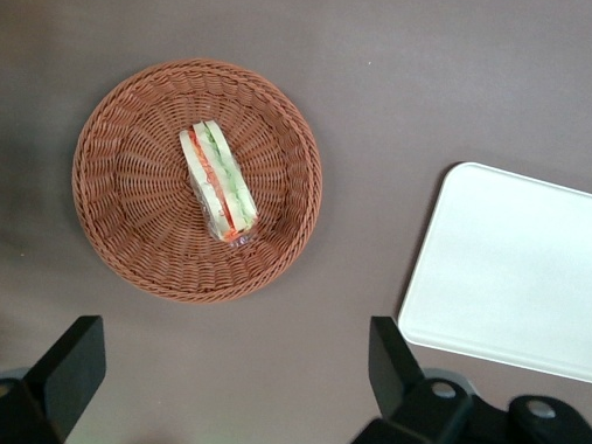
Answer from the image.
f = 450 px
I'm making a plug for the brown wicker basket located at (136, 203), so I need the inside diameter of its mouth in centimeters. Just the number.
27
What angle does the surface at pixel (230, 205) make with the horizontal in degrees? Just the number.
41
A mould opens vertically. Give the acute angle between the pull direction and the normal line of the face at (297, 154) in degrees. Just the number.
63
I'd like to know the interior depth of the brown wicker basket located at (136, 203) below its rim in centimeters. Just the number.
5
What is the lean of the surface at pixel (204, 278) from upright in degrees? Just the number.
42
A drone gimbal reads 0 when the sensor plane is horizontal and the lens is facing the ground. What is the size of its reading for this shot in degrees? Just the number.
17
